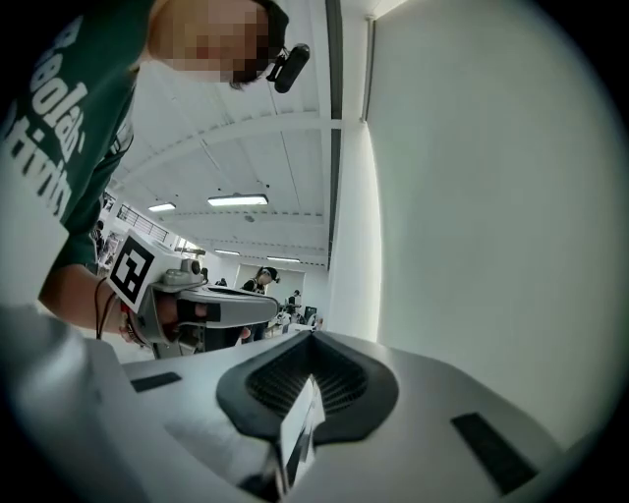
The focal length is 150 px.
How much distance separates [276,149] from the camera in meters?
1.585

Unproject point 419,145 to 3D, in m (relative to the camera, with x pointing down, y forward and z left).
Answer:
(-0.263, 0.264, -0.249)

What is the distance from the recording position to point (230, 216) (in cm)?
307.8

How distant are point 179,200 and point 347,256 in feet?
13.142

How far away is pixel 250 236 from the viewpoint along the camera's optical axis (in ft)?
13.243

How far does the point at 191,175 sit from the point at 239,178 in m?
0.934

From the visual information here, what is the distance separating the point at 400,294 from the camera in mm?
347

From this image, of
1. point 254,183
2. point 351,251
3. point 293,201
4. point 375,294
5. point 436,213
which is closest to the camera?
point 436,213

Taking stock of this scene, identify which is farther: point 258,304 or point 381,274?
point 381,274

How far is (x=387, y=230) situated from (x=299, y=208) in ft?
7.855

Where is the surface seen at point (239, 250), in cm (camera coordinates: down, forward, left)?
(-20.1, 466.1, 251.5)

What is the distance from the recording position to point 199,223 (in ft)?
11.439

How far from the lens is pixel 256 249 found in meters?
4.607

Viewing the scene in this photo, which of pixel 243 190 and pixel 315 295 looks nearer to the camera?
pixel 243 190

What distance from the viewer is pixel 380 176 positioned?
597mm

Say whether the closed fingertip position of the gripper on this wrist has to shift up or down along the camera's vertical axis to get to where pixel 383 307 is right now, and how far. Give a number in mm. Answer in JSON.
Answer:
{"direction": "down", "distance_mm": 116}

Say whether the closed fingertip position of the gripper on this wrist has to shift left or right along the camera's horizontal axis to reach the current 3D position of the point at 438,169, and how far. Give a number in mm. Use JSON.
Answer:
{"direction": "right", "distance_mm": 239}

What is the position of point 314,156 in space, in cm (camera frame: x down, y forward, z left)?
(-122.6, 163.8, -0.3)

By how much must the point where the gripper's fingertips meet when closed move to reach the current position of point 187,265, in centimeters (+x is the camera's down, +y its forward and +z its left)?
(-4.2, 3.3, 13.8)

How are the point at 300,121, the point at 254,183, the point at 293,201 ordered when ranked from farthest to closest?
1. the point at 293,201
2. the point at 254,183
3. the point at 300,121

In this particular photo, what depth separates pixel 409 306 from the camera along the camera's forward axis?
292 mm

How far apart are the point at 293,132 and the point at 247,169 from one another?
3.021 ft

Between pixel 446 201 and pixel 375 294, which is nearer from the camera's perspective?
pixel 446 201

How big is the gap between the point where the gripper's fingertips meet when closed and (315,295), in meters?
5.082

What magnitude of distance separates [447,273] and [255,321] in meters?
0.277

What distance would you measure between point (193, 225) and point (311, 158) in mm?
4066

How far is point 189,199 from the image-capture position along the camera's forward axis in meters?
2.566
